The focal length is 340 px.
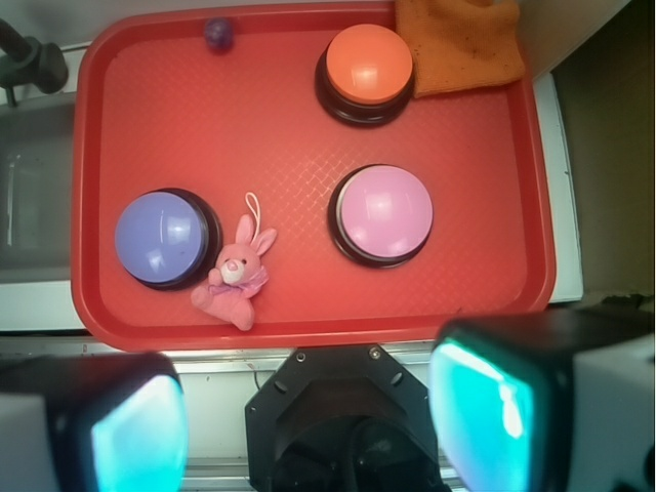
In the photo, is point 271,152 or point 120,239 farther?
point 271,152

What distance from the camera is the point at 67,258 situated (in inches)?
11.23

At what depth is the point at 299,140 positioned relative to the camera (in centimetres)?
29.3

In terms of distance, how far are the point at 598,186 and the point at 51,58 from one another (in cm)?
49.9

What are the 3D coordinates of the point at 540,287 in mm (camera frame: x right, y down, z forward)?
(193, 31, 276)

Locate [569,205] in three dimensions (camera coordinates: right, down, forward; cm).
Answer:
(24.2, -4.3, 30.3)

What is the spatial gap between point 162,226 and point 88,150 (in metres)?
0.11

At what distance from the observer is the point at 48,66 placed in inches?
10.82

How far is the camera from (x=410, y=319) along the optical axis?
28.2 centimetres

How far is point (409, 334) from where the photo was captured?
269 millimetres

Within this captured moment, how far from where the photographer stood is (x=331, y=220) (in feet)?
0.89

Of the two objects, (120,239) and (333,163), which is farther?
(333,163)

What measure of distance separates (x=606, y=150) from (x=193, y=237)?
34.5 centimetres

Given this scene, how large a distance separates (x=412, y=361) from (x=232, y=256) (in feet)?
0.56

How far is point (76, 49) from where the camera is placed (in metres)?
0.30

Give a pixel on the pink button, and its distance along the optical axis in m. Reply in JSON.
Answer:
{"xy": [384, 210], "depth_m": 0.255}

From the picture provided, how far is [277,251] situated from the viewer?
28.7 centimetres
